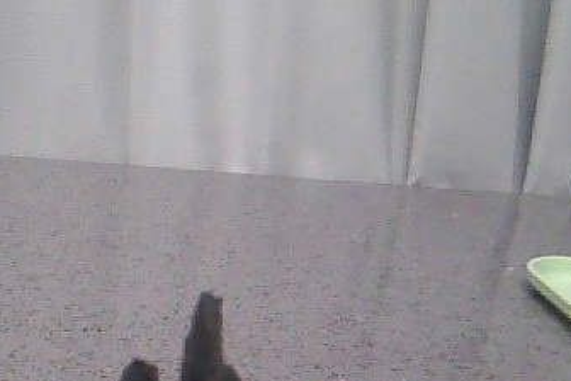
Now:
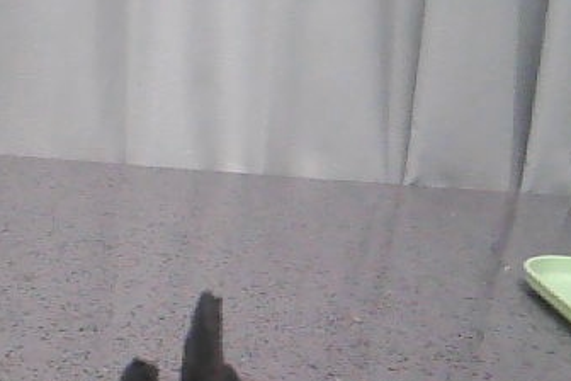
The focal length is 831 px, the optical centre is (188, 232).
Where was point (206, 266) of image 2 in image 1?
[209, 266]
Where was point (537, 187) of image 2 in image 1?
[540, 188]
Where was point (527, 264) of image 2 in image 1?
[530, 265]
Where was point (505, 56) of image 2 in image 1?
[508, 57]
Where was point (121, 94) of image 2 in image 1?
[124, 95]
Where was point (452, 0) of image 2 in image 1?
[455, 1]
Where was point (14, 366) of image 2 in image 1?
[18, 366]
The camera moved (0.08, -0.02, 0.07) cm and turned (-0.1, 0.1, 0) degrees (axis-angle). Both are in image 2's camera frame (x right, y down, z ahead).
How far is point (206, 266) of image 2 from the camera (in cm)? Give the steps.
Match in image 1: (209, 266)
Lens distortion: small
Corrected for the turn = (209, 266) rotated by (0.1, -0.1, 0) degrees = (208, 265)
Parallax in x = 208 - 206 = 2 px, too small to triangulate
Depth by eye ≈ 51.3 cm
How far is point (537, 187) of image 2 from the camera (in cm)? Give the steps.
Match in image 1: (540, 188)
Lens distortion: small
Corrected for the turn = (540, 188) rotated by (0.1, -0.1, 0) degrees = (538, 187)
Parallax in x = 538 - 537 = 1 px, too small to triangulate
Depth by eye ≈ 78.2 cm
